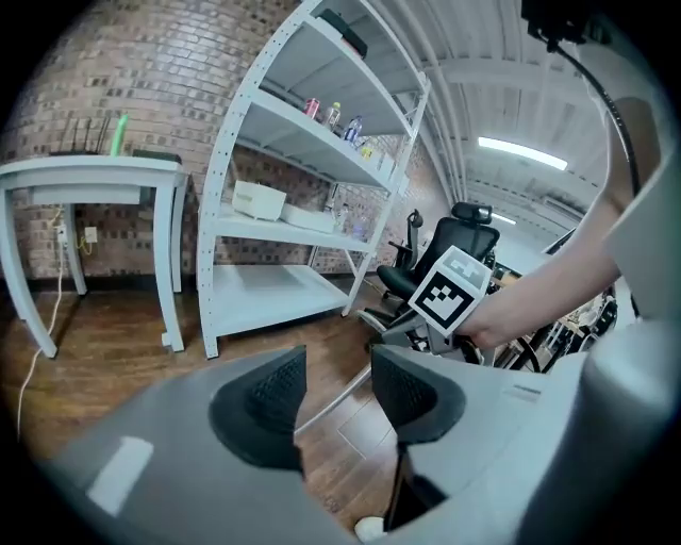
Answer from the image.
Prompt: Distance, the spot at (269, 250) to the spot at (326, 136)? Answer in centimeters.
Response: 97 centimetres

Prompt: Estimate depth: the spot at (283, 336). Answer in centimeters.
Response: 88 centimetres

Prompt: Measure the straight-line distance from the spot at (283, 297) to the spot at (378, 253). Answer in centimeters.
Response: 194 centimetres

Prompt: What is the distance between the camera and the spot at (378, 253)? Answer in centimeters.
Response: 256 centimetres

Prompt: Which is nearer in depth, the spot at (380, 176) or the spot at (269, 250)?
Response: the spot at (380, 176)

